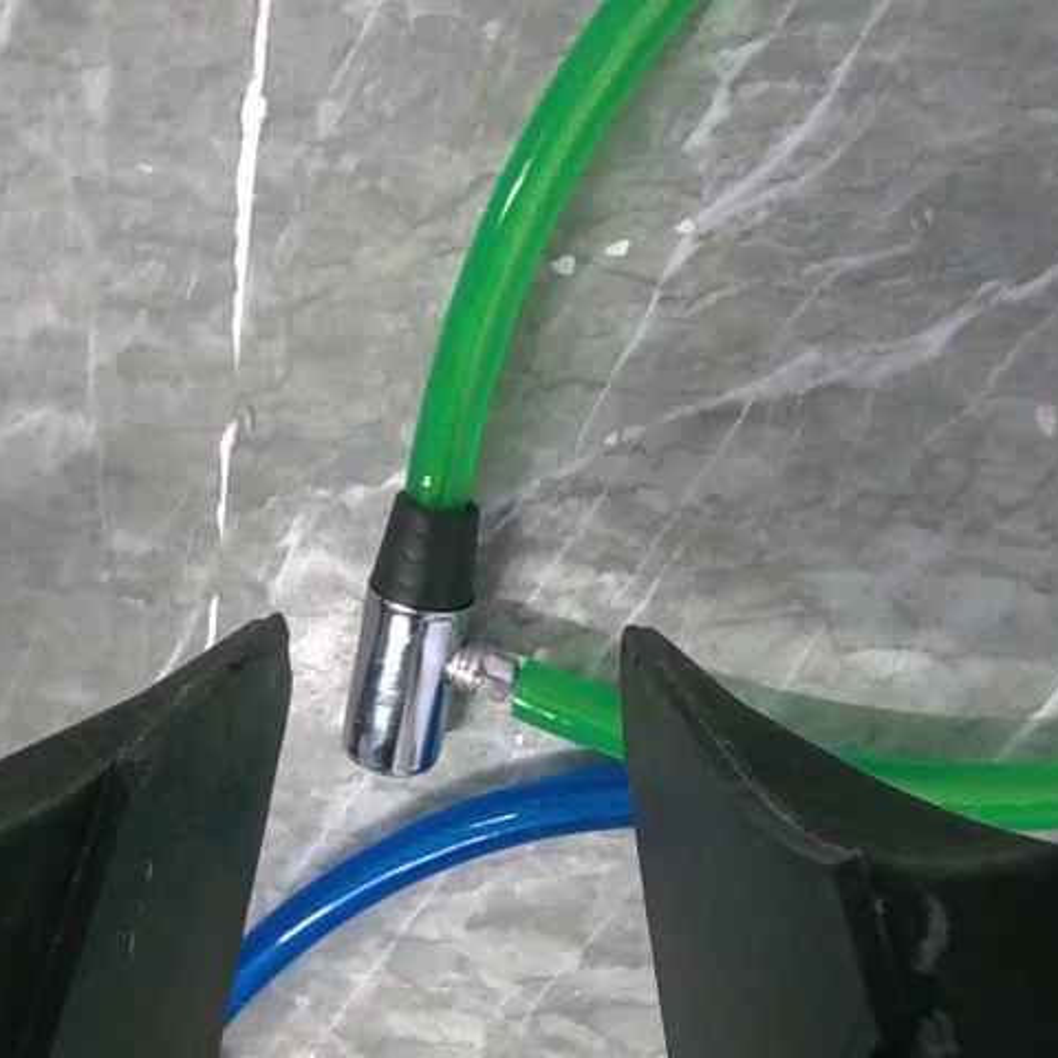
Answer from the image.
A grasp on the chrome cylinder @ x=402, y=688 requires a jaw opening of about 0.8 inches.
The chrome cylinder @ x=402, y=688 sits 7.6 inches from the camera.
